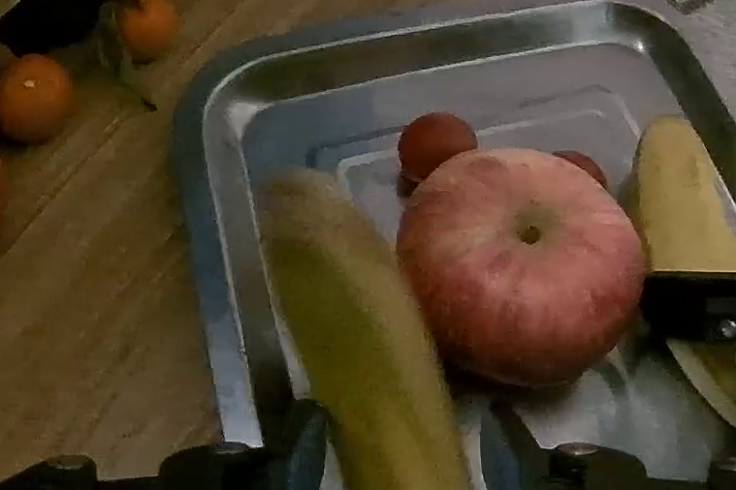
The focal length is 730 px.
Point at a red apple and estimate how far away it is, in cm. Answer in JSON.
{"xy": [523, 261], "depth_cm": 17.4}
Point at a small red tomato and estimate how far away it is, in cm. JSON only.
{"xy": [436, 135], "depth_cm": 22.9}
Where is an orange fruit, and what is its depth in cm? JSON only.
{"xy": [33, 95], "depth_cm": 23.4}
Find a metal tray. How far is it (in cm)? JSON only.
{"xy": [544, 74], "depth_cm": 27.0}
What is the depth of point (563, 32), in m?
0.276
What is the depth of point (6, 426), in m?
0.198
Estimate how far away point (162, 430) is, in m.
0.202
